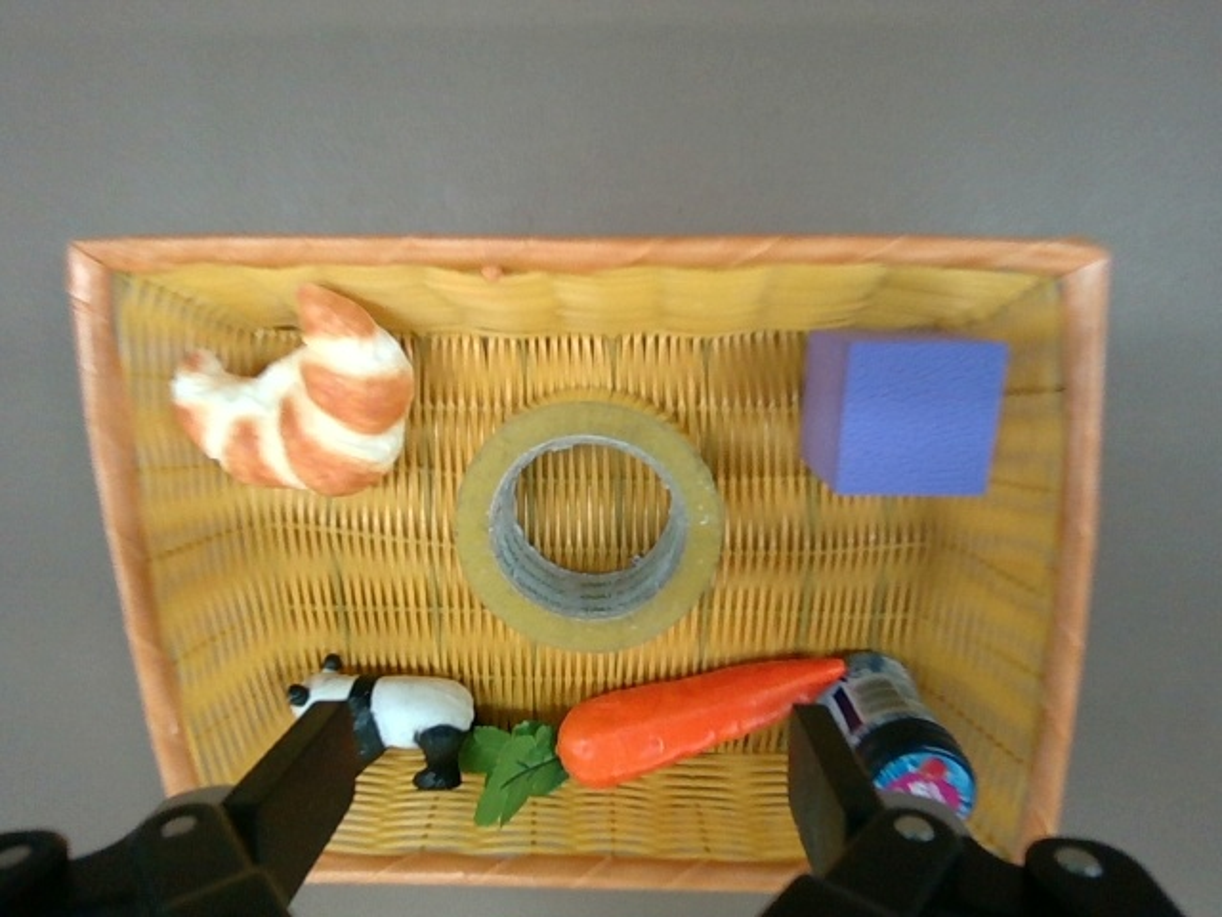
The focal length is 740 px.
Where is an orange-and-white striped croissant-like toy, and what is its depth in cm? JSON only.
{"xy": [316, 425], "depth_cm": 30.2}
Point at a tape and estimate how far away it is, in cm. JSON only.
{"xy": [569, 610], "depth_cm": 32.4}
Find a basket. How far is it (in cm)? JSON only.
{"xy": [249, 583], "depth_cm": 35.8}
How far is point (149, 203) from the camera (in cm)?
33.7
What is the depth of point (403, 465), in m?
0.36
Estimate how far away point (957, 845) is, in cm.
10.1
